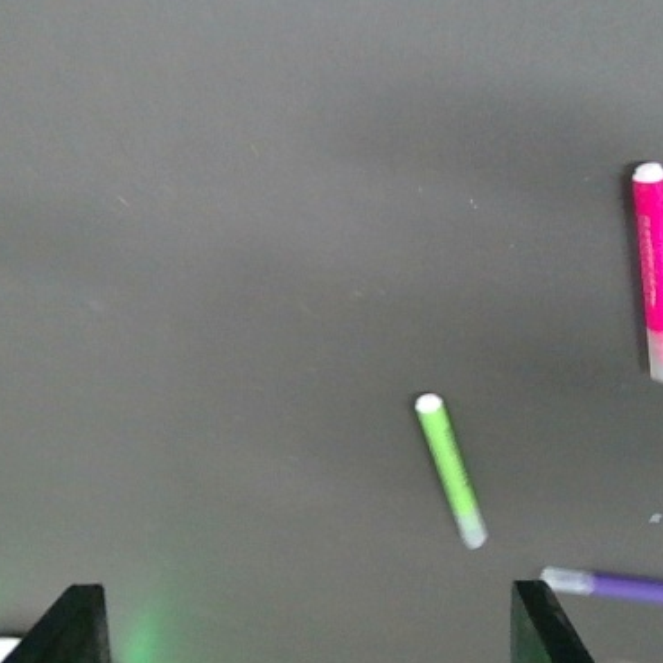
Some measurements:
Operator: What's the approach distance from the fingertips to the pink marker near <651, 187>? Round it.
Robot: It's 20 centimetres.
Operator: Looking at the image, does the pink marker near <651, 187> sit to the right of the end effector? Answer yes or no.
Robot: Yes
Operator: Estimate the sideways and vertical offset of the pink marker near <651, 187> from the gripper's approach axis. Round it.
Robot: You'd move 16 centimetres right and 14 centimetres up.
